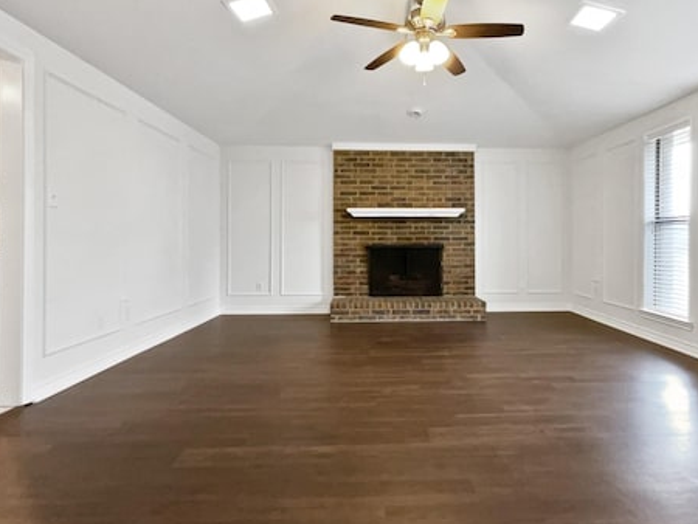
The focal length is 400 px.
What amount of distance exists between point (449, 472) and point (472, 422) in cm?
52

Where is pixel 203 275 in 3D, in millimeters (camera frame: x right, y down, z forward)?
(-1786, 141, 5337)

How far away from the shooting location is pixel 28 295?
277 cm

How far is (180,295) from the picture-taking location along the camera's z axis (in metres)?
4.74

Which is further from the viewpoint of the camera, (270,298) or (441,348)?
(270,298)

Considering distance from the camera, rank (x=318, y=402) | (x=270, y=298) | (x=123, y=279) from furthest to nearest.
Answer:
(x=270, y=298), (x=123, y=279), (x=318, y=402)

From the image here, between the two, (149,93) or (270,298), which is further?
(270,298)

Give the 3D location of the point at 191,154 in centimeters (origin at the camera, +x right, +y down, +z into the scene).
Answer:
(-182, -129, 489)

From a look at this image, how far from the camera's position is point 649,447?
190 centimetres

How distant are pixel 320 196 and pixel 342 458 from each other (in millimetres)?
4182

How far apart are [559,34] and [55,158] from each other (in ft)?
12.6

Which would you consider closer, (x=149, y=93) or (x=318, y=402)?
(x=318, y=402)

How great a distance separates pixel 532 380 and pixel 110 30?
12.6ft

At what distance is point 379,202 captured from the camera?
18.4ft

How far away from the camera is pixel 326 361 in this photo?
11.4 ft

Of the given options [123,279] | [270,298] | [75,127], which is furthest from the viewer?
[270,298]

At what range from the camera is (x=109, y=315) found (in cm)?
355

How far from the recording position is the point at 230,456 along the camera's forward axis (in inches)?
80.5

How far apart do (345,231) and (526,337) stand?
2.76 metres

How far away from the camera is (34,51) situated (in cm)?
276

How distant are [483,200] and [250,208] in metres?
3.31

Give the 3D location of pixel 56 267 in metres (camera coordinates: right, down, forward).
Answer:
(-1.96, 0.02, 2.99)

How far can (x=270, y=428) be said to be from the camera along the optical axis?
231 cm
